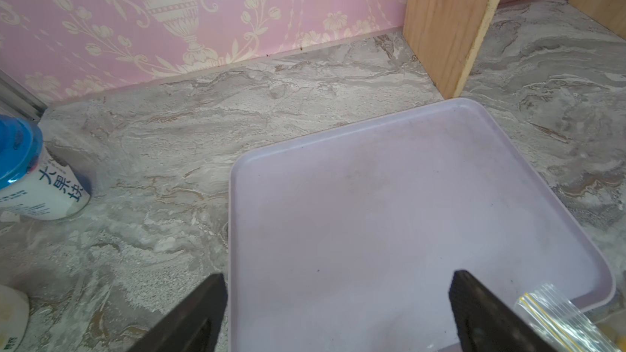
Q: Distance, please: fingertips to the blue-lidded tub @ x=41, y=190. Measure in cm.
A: About 38.8 centimeters.
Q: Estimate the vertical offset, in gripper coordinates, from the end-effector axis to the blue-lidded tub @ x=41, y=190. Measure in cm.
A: Down 8.8 centimeters.
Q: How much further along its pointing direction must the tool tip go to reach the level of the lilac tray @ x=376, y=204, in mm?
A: About 182 millimeters.
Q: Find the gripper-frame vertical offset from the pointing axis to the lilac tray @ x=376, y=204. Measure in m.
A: Down 0.118 meters.
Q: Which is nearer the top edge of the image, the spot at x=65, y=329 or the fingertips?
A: The fingertips.
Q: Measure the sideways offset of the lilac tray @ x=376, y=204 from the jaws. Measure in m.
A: Right 0.045 meters.
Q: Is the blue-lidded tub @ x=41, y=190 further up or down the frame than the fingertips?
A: Up.
